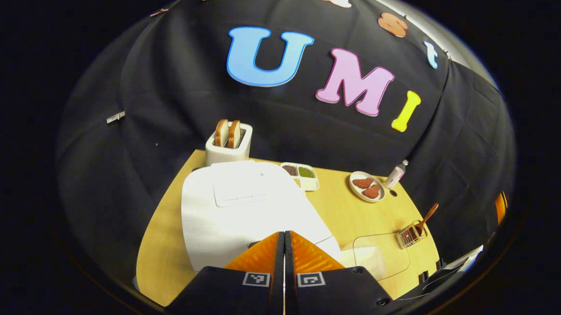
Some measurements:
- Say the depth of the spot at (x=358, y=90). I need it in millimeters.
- 552 millimeters.
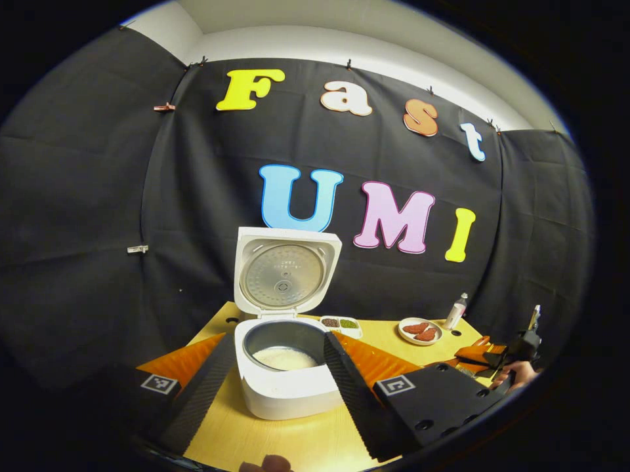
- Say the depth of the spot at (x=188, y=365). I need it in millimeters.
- 78 millimeters.
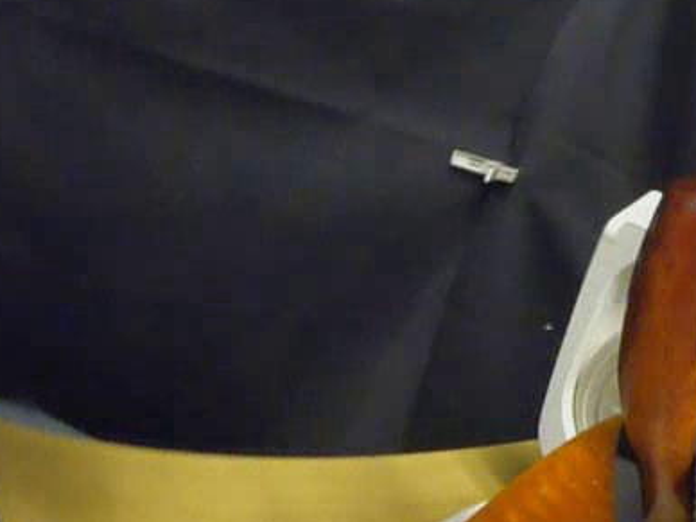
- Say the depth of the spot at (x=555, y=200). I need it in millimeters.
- 703 millimeters.
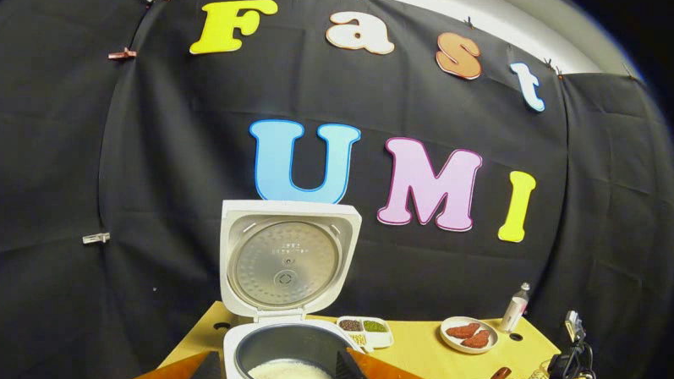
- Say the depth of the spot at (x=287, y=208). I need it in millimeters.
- 417 millimeters.
